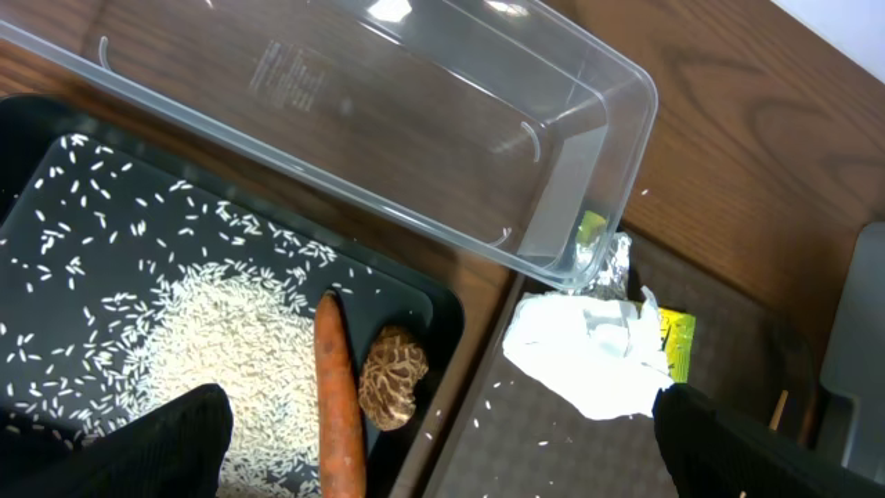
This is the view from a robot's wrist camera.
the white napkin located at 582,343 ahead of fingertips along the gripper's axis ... 0.179 meters.
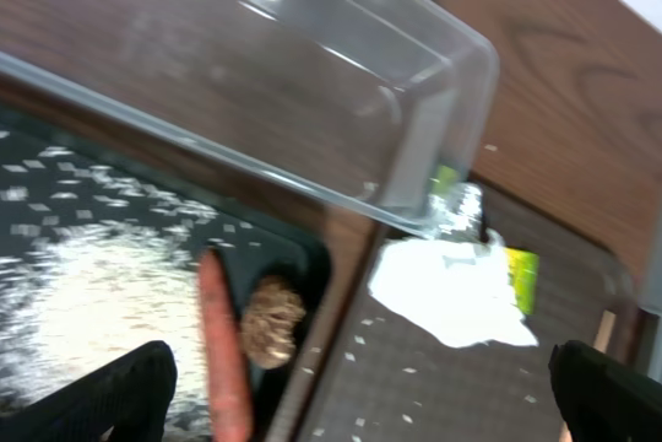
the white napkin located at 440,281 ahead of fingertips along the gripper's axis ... 0.191 meters.
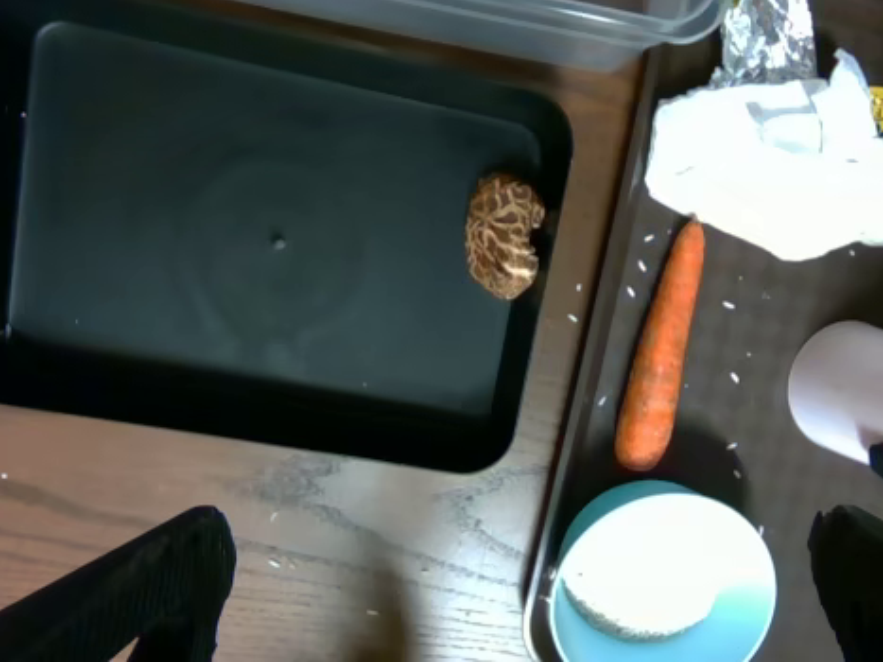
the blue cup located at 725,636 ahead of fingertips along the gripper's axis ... 0.157 meters.
